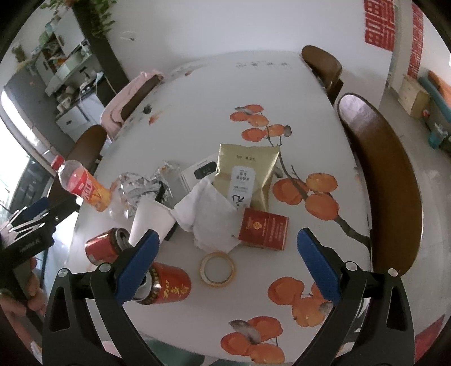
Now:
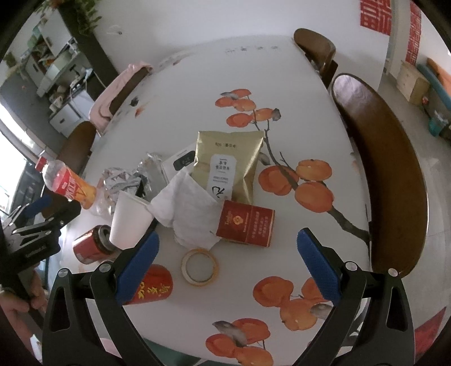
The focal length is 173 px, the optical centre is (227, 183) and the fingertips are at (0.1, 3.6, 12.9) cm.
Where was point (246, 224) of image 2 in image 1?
[265, 229]
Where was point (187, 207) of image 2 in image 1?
[207, 213]
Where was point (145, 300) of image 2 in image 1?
[167, 300]
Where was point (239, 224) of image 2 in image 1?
[258, 229]
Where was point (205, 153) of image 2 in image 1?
[226, 164]
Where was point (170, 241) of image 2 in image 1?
[189, 245]
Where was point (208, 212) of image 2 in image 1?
[228, 218]
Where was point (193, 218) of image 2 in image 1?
[213, 223]
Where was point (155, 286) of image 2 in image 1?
[177, 286]
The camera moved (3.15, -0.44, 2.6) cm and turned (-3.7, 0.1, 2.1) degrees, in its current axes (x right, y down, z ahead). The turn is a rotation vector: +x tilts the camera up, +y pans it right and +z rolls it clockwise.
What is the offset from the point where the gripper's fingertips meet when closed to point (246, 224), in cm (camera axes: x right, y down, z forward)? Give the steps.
In image 1: (265, 229)
Lens distortion: small
Without the rotation = (265, 229) rotated by (3.7, -0.1, -2.1) degrees = (266, 216)
Parallax in x = 266 − 246 = 20 px
Pixels from centre = 266 − 227 = 39 px
Depth = (focal length × move right − pixels from centre × move ahead) / parallax = (173 × 3.15 − 39 × 2.6) / 20 = (544.95 − 101.4) / 20 = 443.55 / 20 = 22.2 cm
Right of the camera ≈ 2.5 cm
Down from the camera ≈ 5.4 cm
From the fingertips = (right, down, depth) − fingertips = (2.5, 5.4, 22.2) − (0.1, 3.6, 12.9) = (2.4, 1.8, 9.3) cm
Between the fingers? no
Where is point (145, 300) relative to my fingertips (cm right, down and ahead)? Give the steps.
In image 1: (167, 300)
Lens distortion: too large to triangulate
Depth by eye ≈ 17.0 cm
Right of the camera ≈ -10.9 cm
Down from the camera ≈ 15.5 cm
From the fingertips = (right, down, depth) − fingertips = (-10.9, 15.5, 17.0) − (0.1, 3.6, 12.9) = (-11.0, 11.9, 4.1) cm
Between the fingers? no
